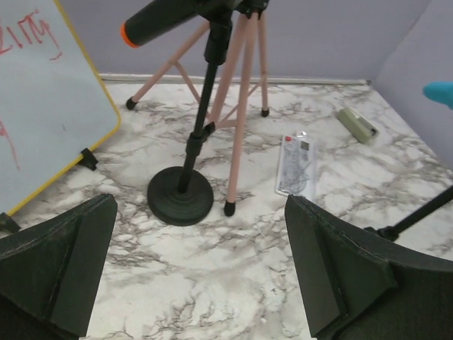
(1) If the image is cropped to the columns between its right edge and the pink tripod at <251, 26>'s center, is the crosswise blue plastic microphone at <442, 91>'s center inside the crop?
Solution: yes
(2) If a caption for this image read 'the crosswise blue plastic microphone at <442, 91> is on the right, the pink tripod at <251, 26> is on the left', would the caption contain an error?
Solution: no
